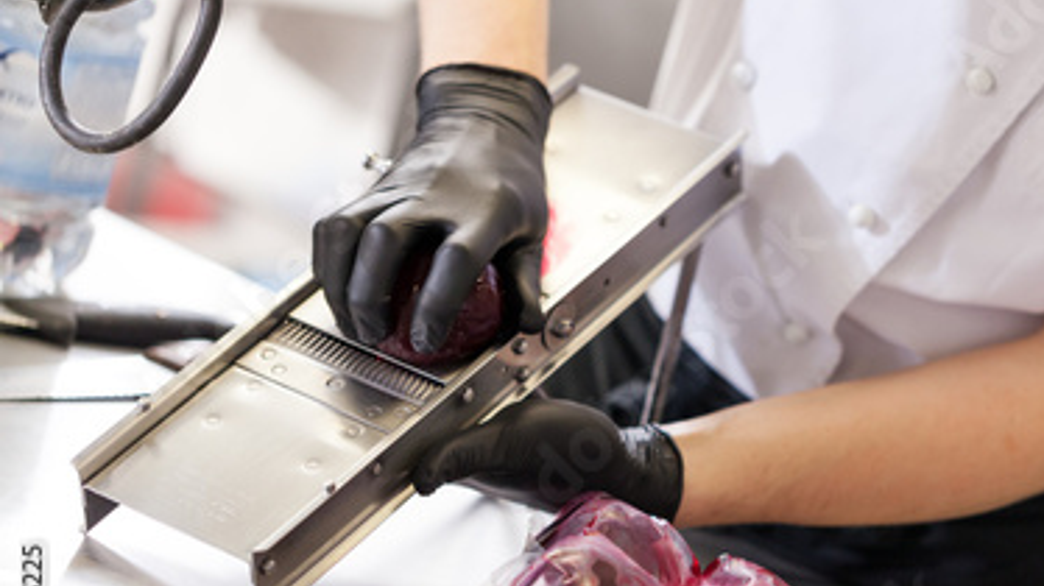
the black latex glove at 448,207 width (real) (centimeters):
8
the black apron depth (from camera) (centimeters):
139
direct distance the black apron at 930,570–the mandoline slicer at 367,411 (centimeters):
42
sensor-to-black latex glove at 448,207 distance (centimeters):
111
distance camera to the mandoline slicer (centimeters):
110
